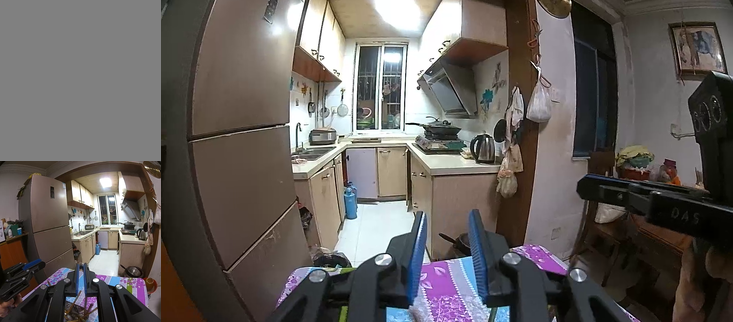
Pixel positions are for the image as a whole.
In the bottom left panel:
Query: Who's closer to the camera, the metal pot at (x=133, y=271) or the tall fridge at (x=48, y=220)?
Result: The tall fridge.
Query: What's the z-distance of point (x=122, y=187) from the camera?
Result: Approx. 110.2cm.
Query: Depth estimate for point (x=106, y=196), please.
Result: Approx. 270.7cm.
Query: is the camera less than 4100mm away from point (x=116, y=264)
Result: Yes.
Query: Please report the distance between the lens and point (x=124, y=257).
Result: Approx. 120.4cm.
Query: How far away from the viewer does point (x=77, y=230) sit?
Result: Approx. 251.6cm.
